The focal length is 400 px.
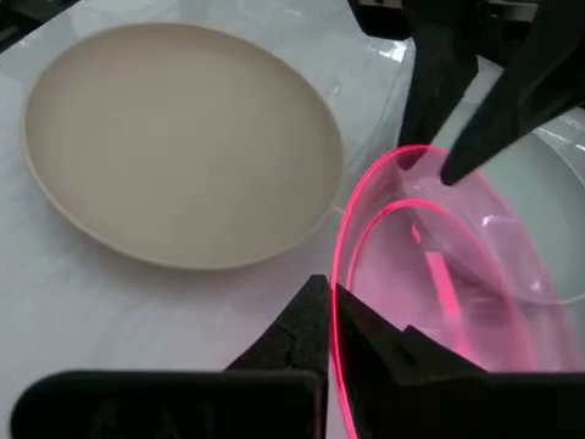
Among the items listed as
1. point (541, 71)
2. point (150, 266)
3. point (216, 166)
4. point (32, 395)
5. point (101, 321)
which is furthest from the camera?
point (216, 166)

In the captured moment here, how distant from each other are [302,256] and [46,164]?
15.8 centimetres

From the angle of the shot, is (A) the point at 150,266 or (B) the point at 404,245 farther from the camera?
(A) the point at 150,266

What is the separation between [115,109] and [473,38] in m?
0.22

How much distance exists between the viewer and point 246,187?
262 mm

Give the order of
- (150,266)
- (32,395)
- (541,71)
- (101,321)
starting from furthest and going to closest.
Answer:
1. (150,266)
2. (101,321)
3. (541,71)
4. (32,395)

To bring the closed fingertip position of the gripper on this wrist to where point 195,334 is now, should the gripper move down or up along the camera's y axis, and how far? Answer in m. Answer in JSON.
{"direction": "down", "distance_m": 0.042}

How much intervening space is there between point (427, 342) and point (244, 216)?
18.9cm

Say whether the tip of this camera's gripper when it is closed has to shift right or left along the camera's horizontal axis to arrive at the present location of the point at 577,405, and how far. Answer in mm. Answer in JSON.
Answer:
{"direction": "right", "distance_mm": 18}

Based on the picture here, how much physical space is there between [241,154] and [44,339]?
0.526ft

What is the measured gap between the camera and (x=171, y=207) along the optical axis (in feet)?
0.78

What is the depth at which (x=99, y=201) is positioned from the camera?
9.00 inches

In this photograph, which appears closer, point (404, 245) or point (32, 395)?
point (32, 395)

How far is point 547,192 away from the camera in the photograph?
347 mm

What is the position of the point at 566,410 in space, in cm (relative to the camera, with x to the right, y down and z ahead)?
(2.5, 1.8, 3.6)

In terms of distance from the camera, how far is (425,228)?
6.49 inches

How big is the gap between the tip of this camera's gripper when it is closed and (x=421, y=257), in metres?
0.07

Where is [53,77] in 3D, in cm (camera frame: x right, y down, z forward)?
(-14.3, -8.5, 23.2)

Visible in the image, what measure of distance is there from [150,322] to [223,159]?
118 mm

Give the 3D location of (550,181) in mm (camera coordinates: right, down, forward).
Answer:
(227, -34, 351)

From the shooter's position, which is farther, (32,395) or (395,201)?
(395,201)

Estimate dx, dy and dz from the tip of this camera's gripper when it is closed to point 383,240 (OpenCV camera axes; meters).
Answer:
(0.027, -0.011, 0.045)

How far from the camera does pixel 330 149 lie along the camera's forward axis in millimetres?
275

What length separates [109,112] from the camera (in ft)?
0.85

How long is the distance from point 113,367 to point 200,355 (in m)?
0.04

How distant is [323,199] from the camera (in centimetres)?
25.4

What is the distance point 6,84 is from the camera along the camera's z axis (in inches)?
9.96
